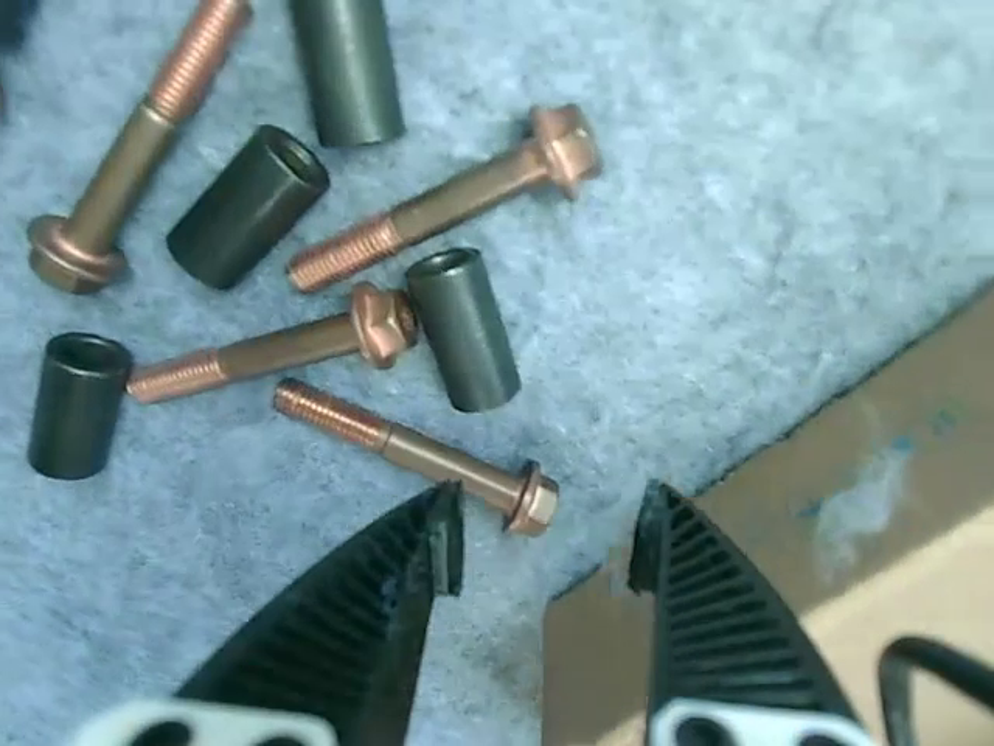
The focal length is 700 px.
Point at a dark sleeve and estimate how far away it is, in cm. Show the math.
Position in the image: (462, 328)
Edges: (438, 254), (489, 409)
Span in pixels = sqrt((489 - 438)^2 + (409 - 254)^2) = 163 px
Actual span: about 3.7 cm
Distance from the camera = focal length * actual span / span in pixels = 700 * 3.7 / 163 = 15.9 cm
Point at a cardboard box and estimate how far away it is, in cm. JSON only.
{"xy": [808, 467], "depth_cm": 16.2}
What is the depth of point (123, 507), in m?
0.196
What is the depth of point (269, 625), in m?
0.089
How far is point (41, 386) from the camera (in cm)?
16.5
